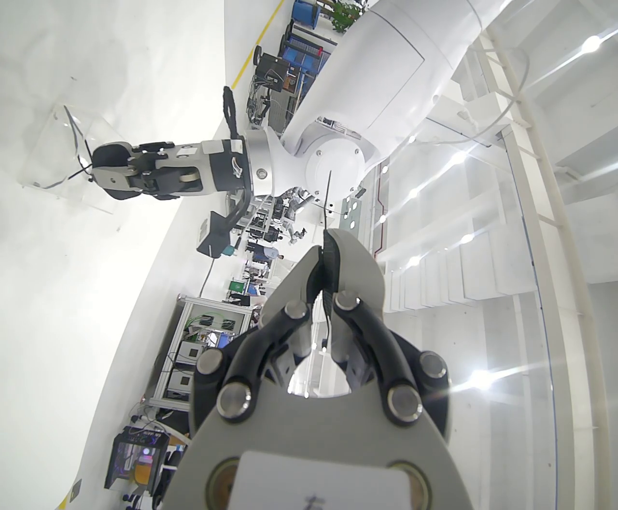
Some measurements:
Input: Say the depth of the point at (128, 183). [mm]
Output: Roughly 212 millimetres
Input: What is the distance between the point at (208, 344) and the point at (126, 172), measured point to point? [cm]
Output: Roughly 353.2 centimetres
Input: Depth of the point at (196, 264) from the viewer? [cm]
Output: Roughly 338.8 centimetres
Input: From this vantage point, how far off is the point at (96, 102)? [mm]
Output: Roughly 254 millimetres
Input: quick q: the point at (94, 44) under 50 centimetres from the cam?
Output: Yes
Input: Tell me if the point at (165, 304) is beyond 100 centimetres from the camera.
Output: Yes
